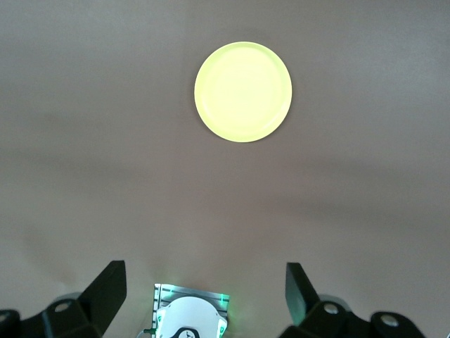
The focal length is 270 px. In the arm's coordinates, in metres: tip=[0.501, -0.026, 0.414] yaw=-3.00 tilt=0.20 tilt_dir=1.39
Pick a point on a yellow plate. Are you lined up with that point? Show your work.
Yellow plate: pixel (242, 91)
Going straight down, the gripper lands at: (232, 138)
Offset right in the picture ~ 0.020 m
Offset up in the picture ~ 0.090 m
Picture right, in the arm's axes = (cos(yaw), sin(yaw)) = (cos(-3.00), sin(-3.00)) = (-0.990, -0.141)
Picture up, in the arm's axes = (-sin(yaw), cos(yaw)) = (0.141, -0.990)
Move = offset right * picture right + offset up * picture up = 0.020 * (-0.990, -0.141) + 0.090 * (0.141, -0.990) = (-0.007, -0.092) m
Goal = tip + move = (0.501, -0.026) + (-0.007, -0.092) = (0.494, -0.118) m
Length of the move = sqrt((-0.007)**2 + (-0.092)**2) = 0.092 m
Lined up (within 0.02 m)? 0.092 >= 0.02, so no
